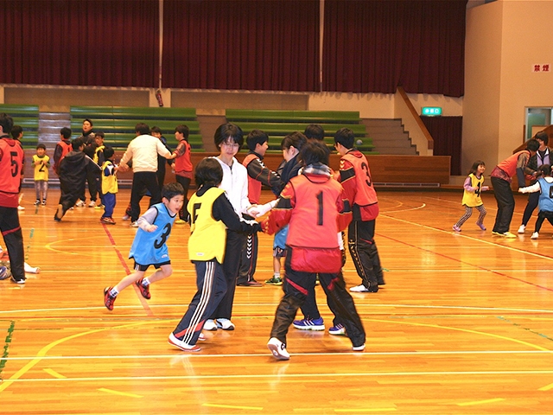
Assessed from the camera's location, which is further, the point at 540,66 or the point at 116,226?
the point at 540,66

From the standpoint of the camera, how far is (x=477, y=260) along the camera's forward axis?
32.3 feet

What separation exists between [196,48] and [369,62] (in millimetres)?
5693

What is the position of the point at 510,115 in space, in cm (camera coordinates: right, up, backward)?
(694, 273, -2366)

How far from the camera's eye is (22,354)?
5.09 meters

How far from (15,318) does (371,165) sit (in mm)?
17646

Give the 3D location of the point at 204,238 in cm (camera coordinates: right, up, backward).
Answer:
(-47, -20, -524)

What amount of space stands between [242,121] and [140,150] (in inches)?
517

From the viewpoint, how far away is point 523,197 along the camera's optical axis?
2120 cm

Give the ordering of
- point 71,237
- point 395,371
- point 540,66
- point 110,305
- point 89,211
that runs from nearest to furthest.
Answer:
1. point 395,371
2. point 110,305
3. point 71,237
4. point 89,211
5. point 540,66

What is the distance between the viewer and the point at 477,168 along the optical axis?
1272 cm

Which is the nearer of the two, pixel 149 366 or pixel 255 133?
pixel 149 366

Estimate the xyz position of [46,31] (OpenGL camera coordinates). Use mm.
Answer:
(-7175, 5479, -24828)

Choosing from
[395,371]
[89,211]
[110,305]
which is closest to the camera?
[395,371]

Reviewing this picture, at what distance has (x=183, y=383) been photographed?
453cm

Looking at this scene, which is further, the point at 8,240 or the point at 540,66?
the point at 540,66

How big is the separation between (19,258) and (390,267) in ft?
13.6

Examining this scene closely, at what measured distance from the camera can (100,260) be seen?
367 inches

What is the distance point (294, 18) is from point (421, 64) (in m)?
4.49

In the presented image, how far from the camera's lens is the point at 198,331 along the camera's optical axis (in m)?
5.22

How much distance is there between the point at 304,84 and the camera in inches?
1027

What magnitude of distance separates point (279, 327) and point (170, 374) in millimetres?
744

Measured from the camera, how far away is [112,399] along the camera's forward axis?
4.22 metres
